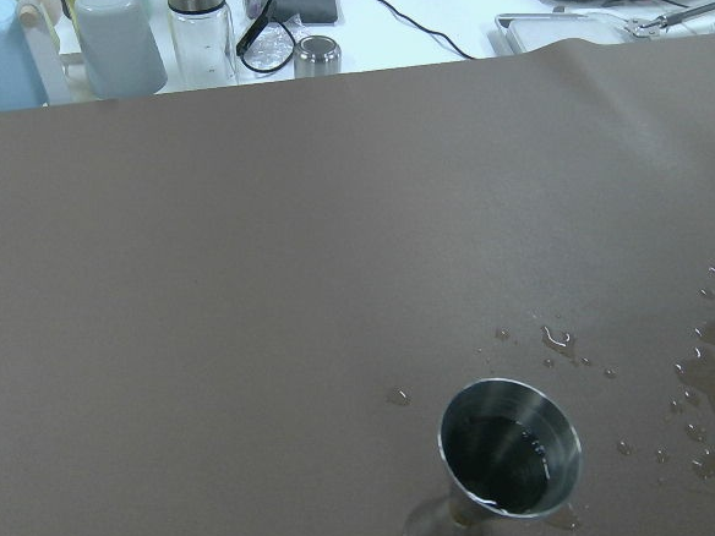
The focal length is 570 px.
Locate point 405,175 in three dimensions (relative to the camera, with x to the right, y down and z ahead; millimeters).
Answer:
(38, -72, 448)

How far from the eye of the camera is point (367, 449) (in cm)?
30.0

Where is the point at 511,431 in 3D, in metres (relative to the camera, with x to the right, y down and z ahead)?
(0.056, 0.059, 0.207)

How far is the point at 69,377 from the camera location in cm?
31.8

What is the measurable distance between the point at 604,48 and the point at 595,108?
0.112 meters

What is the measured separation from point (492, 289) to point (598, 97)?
26.7 cm

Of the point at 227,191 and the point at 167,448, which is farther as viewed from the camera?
the point at 227,191

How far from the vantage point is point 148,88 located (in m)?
0.537

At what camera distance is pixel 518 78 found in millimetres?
548

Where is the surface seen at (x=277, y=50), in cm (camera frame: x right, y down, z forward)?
(-10.6, -28.6, 75.0)

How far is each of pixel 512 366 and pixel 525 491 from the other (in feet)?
0.470

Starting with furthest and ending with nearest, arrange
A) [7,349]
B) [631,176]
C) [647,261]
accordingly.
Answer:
1. [631,176]
2. [647,261]
3. [7,349]

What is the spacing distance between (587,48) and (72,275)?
1.704ft

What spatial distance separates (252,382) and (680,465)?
235 millimetres

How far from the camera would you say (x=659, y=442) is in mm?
313

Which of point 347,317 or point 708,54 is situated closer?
point 347,317

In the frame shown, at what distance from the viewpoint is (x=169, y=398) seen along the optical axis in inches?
12.33

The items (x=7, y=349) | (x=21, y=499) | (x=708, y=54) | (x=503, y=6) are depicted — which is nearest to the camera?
(x=21, y=499)

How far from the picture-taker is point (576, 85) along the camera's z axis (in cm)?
54.1

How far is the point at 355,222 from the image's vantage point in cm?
41.1

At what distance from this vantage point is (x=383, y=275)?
37.9 centimetres

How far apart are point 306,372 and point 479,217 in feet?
0.589

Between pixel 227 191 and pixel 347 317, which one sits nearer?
pixel 347 317
